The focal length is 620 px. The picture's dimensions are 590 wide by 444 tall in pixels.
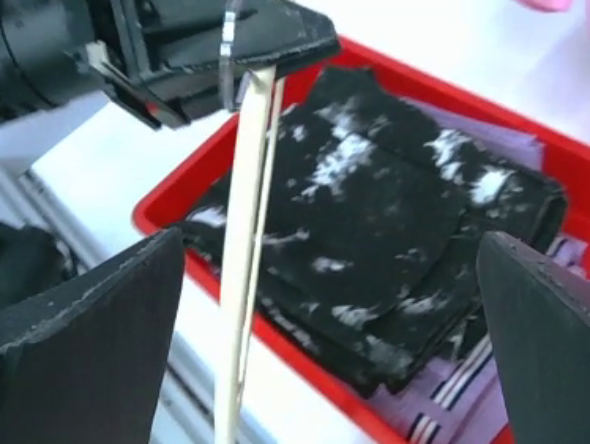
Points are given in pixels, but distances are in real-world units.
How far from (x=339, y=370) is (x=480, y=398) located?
0.361ft

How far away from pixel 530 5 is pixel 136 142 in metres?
0.48

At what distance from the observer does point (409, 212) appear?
0.52 metres

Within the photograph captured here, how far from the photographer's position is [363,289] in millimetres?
494

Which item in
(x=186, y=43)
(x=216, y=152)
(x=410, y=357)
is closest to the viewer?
(x=186, y=43)

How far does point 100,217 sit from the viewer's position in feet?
2.33

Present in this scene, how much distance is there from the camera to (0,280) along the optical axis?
519mm

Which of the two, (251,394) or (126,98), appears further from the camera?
(251,394)

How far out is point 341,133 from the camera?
1.866 feet

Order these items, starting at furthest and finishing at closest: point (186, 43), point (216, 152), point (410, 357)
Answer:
1. point (216, 152)
2. point (410, 357)
3. point (186, 43)

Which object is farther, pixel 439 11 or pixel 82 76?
pixel 439 11

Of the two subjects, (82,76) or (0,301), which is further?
(0,301)

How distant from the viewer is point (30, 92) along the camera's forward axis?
0.27m

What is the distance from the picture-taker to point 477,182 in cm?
49.6

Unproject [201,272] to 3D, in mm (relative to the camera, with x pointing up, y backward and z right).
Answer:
(-42, -588, -90)

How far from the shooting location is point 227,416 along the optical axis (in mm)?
325

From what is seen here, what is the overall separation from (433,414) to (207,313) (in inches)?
9.75

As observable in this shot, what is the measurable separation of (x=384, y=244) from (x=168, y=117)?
27.9 centimetres

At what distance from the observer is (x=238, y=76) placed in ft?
0.86

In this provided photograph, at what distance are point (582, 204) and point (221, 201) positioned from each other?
1.055 ft

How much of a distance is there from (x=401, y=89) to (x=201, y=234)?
0.25m

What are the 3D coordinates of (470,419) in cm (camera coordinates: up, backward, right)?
(-14.7, -48.2, 13.1)

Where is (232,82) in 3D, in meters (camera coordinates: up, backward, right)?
(0.061, -0.265, -0.028)
